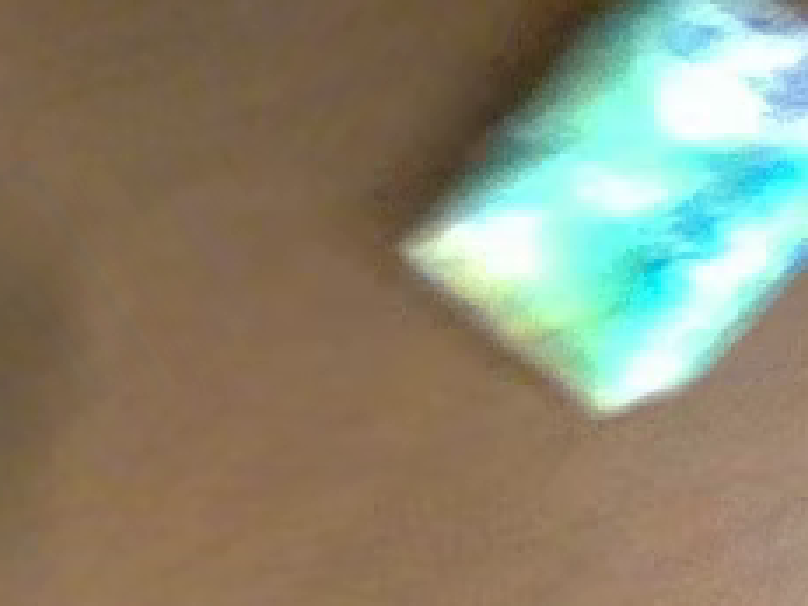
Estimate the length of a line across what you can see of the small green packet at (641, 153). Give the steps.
True span ≈ 6.2 cm
Endpoints: (552, 76), (788, 280)
Span in pixels = √((788 − 552)² + (280 − 76)²) = 312 px
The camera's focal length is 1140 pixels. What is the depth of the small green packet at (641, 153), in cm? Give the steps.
Distance from the camera = focal length × true span ÷ span in pixels = 1140 × 6.2 ÷ 312 = 22.7 cm
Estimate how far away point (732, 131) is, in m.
0.22
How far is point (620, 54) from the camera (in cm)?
22.8
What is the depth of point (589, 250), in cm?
22.8
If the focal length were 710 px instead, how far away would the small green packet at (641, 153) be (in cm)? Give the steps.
Distance from the camera = focal length × true span ÷ span in pixels = 710 × 6.2 ÷ 312 = 14.1 cm
